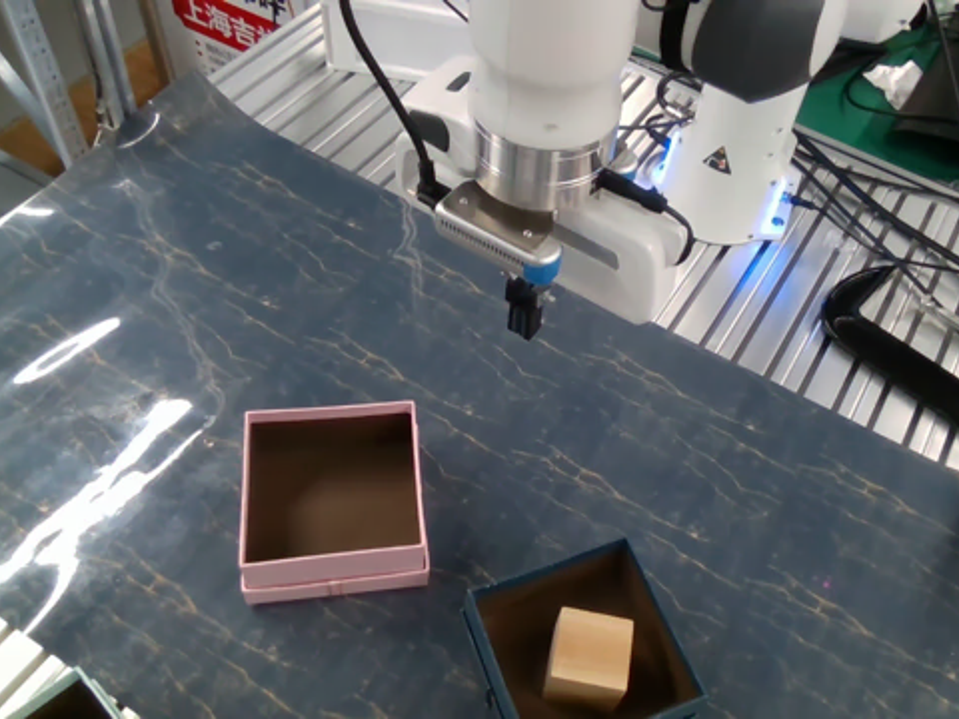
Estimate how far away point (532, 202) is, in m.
0.521
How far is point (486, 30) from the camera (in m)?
0.449
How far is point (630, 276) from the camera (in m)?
0.551
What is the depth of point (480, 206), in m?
0.584
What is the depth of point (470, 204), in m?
0.588
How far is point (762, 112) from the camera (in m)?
0.982
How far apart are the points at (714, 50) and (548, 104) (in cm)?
9.5
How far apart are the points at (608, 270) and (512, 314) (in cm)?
12.5
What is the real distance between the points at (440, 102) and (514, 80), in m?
0.081
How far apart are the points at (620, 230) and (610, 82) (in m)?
0.092
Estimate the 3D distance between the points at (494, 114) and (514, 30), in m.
0.058
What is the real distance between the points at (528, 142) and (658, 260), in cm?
10.7
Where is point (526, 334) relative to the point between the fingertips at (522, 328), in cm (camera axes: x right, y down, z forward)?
0.4, 0.5, -1.3
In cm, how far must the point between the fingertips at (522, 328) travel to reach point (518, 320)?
2.1
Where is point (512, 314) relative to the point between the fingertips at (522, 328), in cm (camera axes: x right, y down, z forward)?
-0.6, -1.0, -2.1
